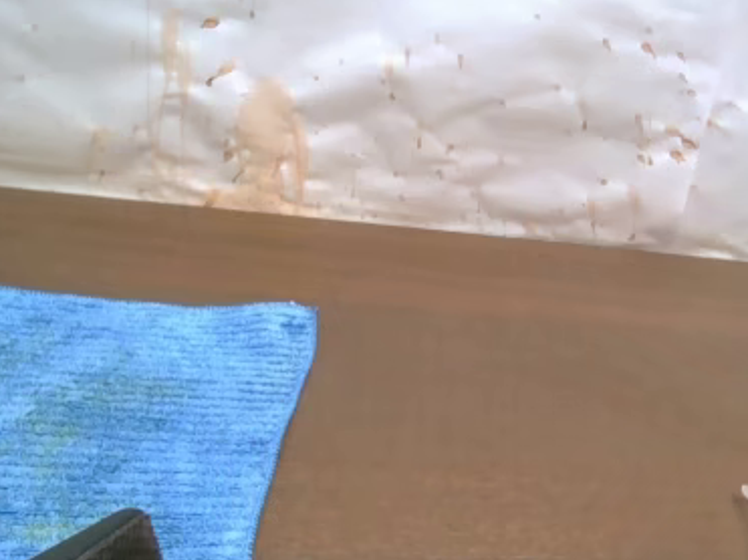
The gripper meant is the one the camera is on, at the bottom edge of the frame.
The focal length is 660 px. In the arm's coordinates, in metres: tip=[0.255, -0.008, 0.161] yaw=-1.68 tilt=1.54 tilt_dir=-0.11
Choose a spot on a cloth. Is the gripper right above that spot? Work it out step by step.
Cloth: pixel (31, 446)
Where the gripper would land: below the image
Offset right in the image ≈ -0.201 m
Offset up in the image ≈ 0.165 m
Image right, in the arm's axes = (cos(yaw), sin(yaw)) = (cos(-1.68), sin(-1.68)) = (-0.109, -0.994)
Image up, in the arm's axes = (-sin(yaw), cos(yaw)) = (0.994, -0.109)
Move = offset right × image right + offset up × image up = -0.201 × (-0.109, -0.994) + 0.165 × (0.994, -0.109) = (0.186, 0.182) m
New position = tip + move = (0.255, -0.008) + (0.186, 0.182) = (0.441, 0.174) m
Distance to move = √(0.186² + 0.182²) = 0.260 m
Lined up (within 0.02 m)? 0.260 ≥ 0.02, so no
